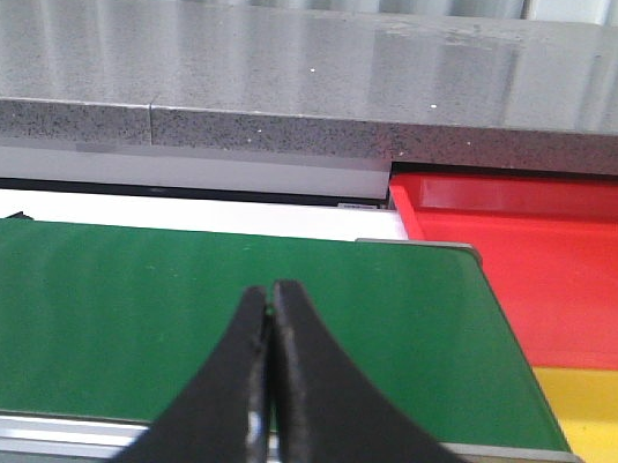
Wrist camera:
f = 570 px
Question: Determine the left-right offset of the yellow tray at pixel (595,404) from the fingertips. I need it in inches. Round it.
Answer: 7 in to the right

Question: Would the hand remain short of the yellow tray at pixel (595,404) following a 10 in forward move along its axis? (Y/N)
Answer: N

